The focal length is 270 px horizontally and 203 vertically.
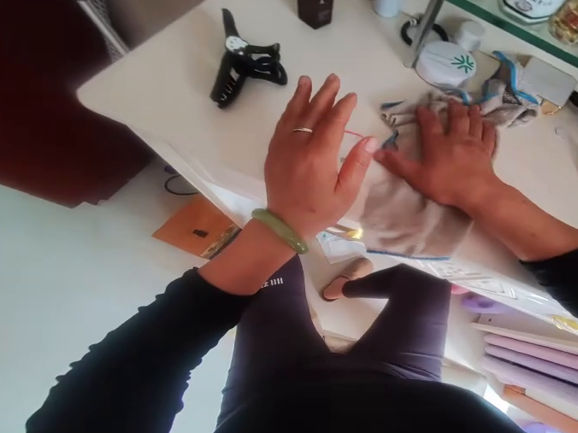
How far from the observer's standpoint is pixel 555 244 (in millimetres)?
173

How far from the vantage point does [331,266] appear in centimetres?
93.4

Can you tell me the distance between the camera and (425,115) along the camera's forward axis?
0.294 m

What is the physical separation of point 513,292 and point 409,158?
29.3 cm

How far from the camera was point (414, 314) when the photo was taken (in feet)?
1.492

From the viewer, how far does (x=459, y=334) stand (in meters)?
0.844

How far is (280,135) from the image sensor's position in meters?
0.250

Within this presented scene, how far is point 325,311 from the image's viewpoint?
34.67 inches

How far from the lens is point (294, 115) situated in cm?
24.5

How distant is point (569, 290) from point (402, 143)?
256mm

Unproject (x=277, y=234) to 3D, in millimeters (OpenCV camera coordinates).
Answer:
(-8, 20, 232)

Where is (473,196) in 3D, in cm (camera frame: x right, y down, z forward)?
(16.7, -2.7, 21.6)

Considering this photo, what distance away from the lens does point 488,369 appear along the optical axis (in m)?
0.721

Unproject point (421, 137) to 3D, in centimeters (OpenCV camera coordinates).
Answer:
(14.4, -11.4, 28.4)
